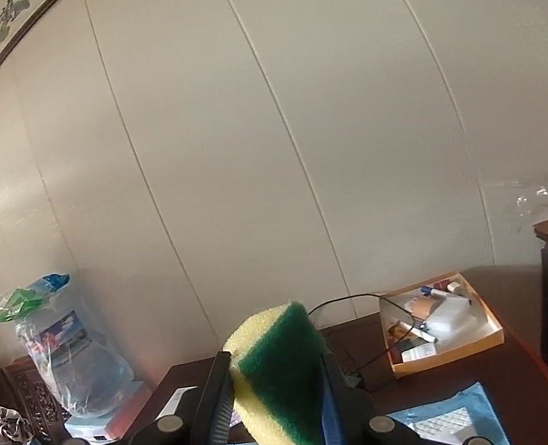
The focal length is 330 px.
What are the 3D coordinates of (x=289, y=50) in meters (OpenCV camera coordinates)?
(0.036, -0.410, 0.706)

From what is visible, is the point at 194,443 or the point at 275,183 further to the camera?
the point at 275,183

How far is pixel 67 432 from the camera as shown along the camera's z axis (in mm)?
991

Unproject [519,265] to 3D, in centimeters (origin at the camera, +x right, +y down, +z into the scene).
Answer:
(63.9, 8.3, 68.4)

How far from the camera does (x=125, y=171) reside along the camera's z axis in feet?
2.775

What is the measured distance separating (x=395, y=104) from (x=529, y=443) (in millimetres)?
690

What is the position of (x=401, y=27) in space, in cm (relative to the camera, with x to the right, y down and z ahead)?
(29.2, -47.4, 64.2)

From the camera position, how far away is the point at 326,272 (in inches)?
31.23

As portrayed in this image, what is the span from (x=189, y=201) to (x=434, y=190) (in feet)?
1.959

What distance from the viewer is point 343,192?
0.749m

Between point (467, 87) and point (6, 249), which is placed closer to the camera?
point (467, 87)

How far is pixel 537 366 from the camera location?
0.349 m

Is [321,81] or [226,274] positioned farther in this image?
[226,274]

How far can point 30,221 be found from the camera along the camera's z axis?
0.961 m

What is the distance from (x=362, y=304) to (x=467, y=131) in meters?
0.502

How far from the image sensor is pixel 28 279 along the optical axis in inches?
40.14

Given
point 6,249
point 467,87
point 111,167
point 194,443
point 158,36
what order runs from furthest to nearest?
point 6,249 → point 111,167 → point 158,36 → point 467,87 → point 194,443

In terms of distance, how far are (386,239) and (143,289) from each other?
2.252 ft

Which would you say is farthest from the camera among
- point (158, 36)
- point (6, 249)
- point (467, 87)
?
point (6, 249)

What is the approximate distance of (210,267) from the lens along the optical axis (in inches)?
33.52

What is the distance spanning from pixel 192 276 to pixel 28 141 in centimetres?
77.9

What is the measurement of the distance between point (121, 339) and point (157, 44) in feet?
2.976

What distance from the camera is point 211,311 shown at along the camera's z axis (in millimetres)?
877
